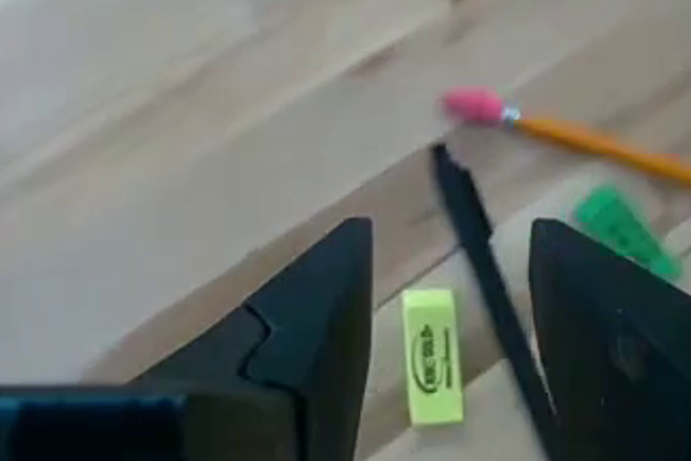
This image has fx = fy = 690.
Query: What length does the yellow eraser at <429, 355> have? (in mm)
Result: About 52 mm.
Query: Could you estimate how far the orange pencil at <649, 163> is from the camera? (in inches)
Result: About 11.9 in.
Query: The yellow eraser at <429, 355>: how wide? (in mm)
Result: About 21 mm.
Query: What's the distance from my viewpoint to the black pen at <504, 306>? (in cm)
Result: About 27.8 cm.
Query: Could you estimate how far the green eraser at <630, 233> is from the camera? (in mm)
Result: About 294 mm.
